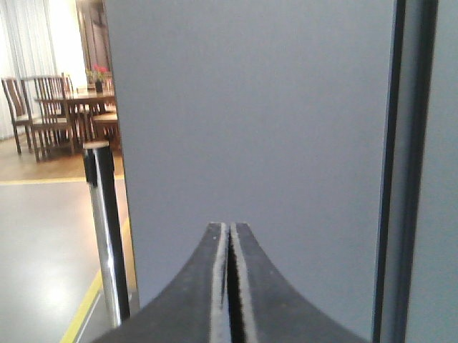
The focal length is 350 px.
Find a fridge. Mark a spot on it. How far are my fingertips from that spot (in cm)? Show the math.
Where the fingertips would meet: at (228, 247), depth ~ 12.0 cm
Fridge: at (250, 128), depth ~ 51.9 cm
Forward = object depth - fingertip depth = 51.9 - 12.0 = 39.9 cm
Right of the fingertips ~ 3.3 cm
Down from the fingertips ~ -7.4 cm
Total distance = sqrt(forward**2 + right**2 + down**2) = sqrt(39.9**2 + 3.3**2 + (-7.4)**2) = 40.7 cm
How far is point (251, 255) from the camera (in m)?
0.09
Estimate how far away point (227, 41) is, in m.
0.49
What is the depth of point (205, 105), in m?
0.51
